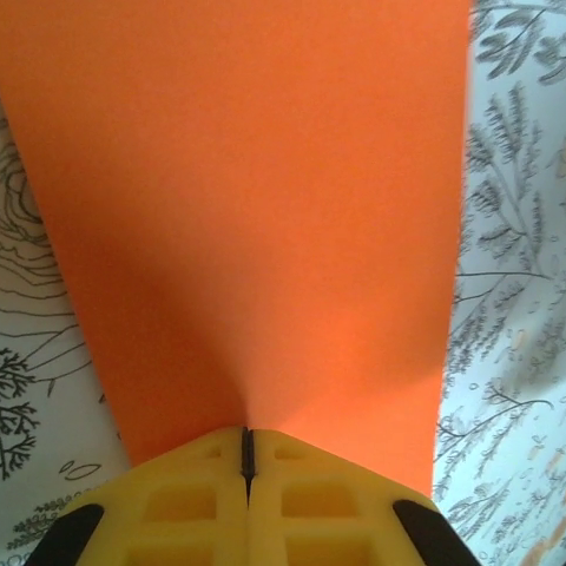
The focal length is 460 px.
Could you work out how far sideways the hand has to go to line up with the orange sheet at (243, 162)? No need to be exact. 1 mm to the left
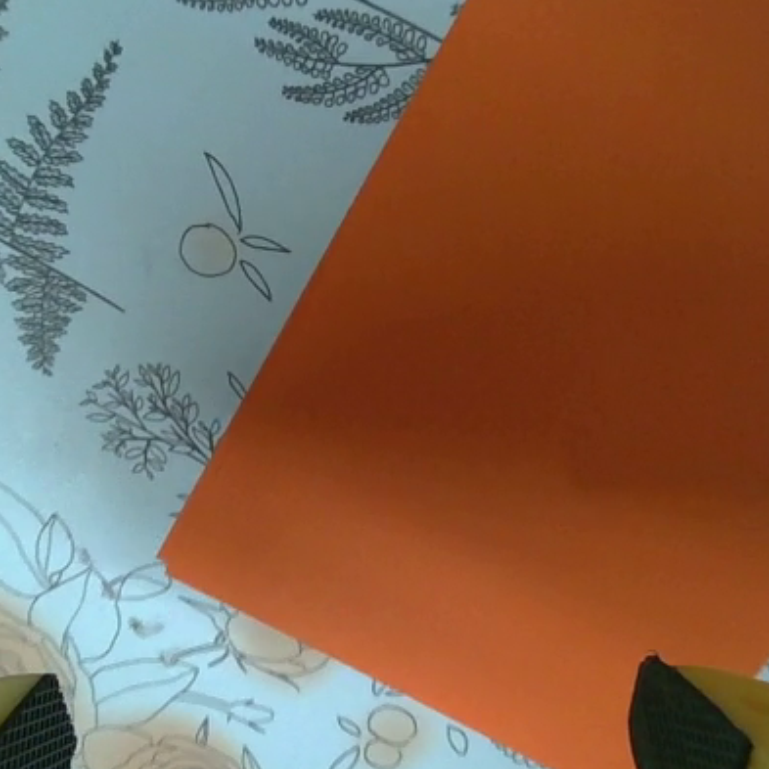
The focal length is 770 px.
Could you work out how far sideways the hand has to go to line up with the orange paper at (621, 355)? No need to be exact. 41 mm to the right
